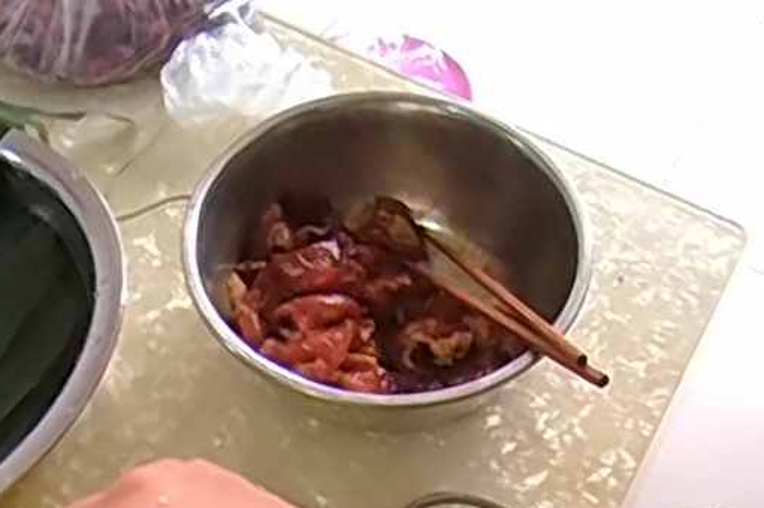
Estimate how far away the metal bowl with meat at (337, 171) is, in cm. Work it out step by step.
Endpoints: (181, 249), (588, 249)
Actual size ≈ 27.0 cm
Size in pixels = 588 - 181 = 407 px
Focal length ≈ 950 px
Distance from the camera = focal length * actual size / size in pixels = 950 * 27.0 / 407 = 63.0 cm
